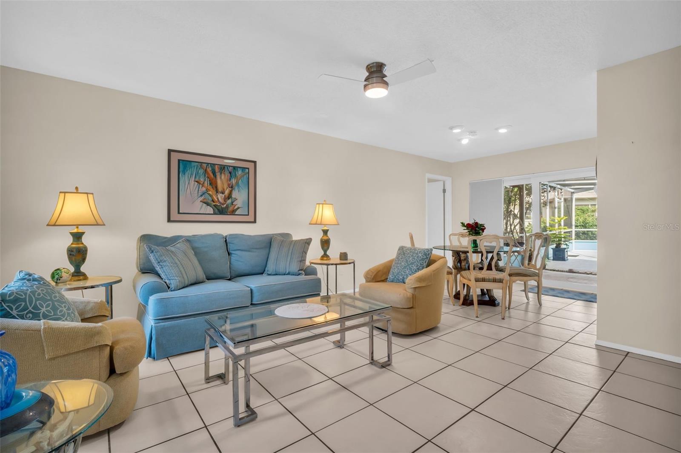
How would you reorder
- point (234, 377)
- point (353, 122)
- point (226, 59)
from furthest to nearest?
point (353, 122) → point (226, 59) → point (234, 377)

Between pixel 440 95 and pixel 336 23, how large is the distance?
1643mm

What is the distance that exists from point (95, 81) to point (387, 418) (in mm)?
3800

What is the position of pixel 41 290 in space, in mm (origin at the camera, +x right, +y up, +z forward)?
(-1649, -352, 1796)

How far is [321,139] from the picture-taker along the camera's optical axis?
4.95 m

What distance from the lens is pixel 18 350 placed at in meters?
1.49

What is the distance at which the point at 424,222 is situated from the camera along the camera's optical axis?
21.2ft

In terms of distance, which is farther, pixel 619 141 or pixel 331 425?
pixel 619 141

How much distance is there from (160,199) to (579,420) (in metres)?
3.99

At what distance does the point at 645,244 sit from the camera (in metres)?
2.77

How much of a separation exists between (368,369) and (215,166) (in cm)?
288

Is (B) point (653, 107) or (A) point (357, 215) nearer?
(B) point (653, 107)

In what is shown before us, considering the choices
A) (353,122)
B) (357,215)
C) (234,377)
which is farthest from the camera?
(357,215)

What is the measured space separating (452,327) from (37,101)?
4531 millimetres

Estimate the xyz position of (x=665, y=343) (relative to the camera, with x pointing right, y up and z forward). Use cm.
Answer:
(267, -96, 268)

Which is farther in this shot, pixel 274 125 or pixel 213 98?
pixel 274 125

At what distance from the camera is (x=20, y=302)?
5.43 ft

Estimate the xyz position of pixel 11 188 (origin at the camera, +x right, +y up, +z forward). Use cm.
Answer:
(-282, 33, 280)

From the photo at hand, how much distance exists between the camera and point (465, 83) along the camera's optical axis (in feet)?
10.4

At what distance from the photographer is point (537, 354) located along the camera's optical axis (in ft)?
9.12

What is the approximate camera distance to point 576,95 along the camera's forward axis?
350cm

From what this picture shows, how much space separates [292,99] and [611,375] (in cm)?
371

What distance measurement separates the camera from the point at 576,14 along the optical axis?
7.08ft
